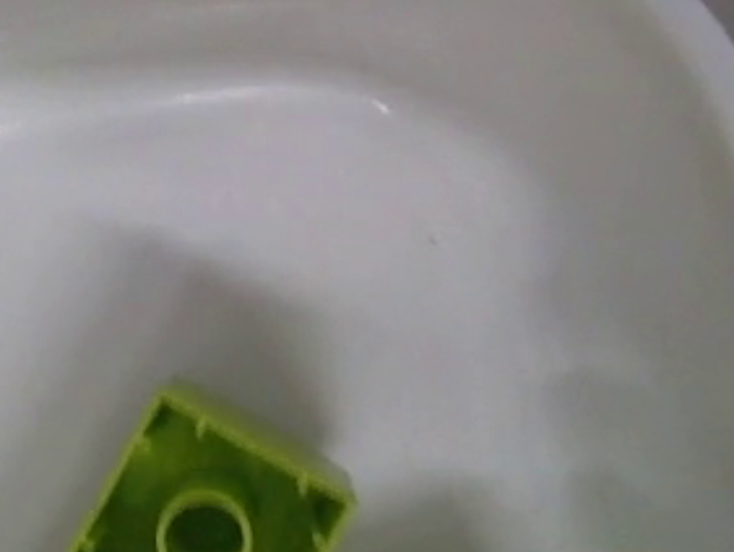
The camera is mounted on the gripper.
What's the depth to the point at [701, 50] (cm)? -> about 10.4 cm
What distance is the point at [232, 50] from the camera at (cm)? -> about 14.8 cm
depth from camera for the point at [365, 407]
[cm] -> about 16.3 cm
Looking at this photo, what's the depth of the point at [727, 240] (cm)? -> about 11.0 cm
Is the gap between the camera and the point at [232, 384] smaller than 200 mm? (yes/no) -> yes
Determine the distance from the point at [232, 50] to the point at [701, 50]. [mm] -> about 69 mm
